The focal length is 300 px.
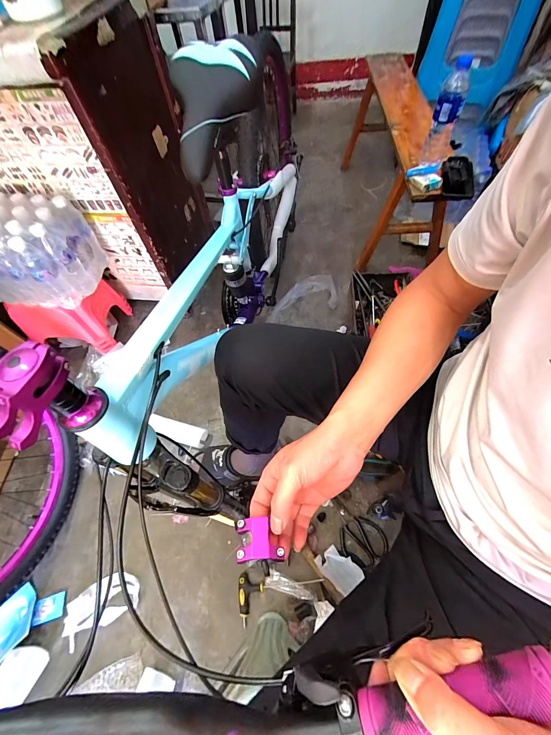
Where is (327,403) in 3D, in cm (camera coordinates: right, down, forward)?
(7.9, 5.5, 45.2)

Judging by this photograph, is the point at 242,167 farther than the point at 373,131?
No

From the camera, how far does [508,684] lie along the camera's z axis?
0.185m

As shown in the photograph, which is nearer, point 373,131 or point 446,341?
point 446,341

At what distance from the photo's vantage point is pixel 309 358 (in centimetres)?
43.0

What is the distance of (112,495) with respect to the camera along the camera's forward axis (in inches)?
31.88

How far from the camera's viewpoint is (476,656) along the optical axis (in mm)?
204

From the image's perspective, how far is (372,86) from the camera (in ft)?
4.685

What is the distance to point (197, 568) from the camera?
767mm

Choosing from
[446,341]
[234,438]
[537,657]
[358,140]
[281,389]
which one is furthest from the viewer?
[358,140]

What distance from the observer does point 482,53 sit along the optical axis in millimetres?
1231

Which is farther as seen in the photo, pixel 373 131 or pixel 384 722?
pixel 373 131

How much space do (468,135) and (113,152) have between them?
1.409m

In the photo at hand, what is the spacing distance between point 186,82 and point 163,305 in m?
0.392

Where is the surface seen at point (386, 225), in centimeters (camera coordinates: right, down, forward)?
(38.4, -48.8, 102.9)

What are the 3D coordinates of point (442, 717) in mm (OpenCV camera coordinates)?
(98, 206, 176)

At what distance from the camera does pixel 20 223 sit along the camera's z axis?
73.4 centimetres

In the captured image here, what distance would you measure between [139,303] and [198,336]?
11.08 inches

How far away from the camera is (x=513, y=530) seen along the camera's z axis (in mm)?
301

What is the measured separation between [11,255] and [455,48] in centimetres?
174.4

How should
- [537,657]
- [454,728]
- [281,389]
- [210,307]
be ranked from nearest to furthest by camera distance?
[454,728] < [537,657] < [281,389] < [210,307]

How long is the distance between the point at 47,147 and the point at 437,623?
46.94 inches

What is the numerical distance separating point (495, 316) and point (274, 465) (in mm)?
268
